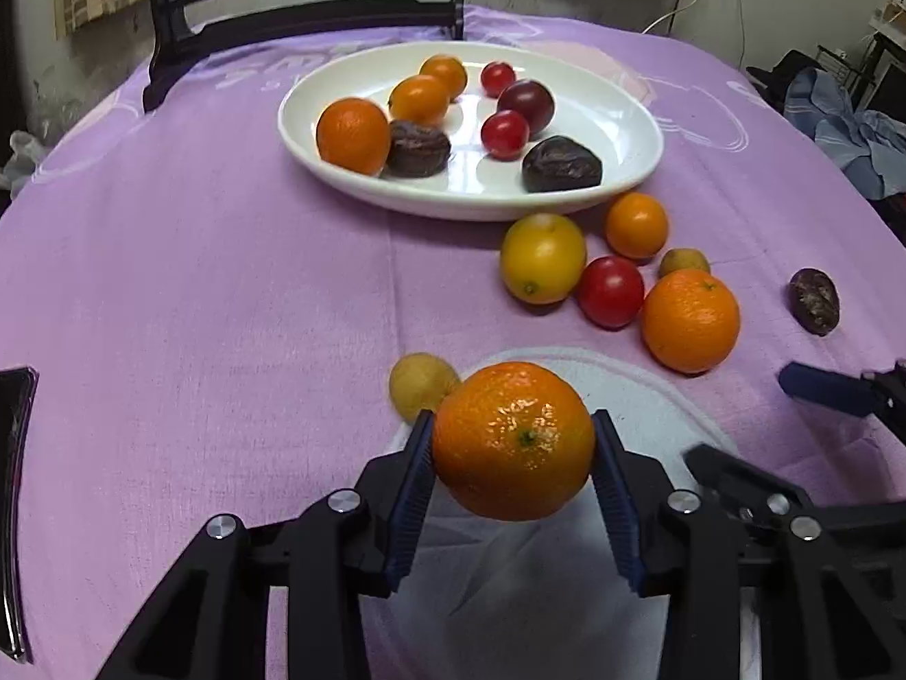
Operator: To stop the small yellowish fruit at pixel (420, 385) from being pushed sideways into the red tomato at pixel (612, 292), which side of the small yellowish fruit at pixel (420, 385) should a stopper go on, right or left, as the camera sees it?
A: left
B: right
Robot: B
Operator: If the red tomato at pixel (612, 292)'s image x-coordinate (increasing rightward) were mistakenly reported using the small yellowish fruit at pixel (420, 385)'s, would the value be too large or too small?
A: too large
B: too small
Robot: B
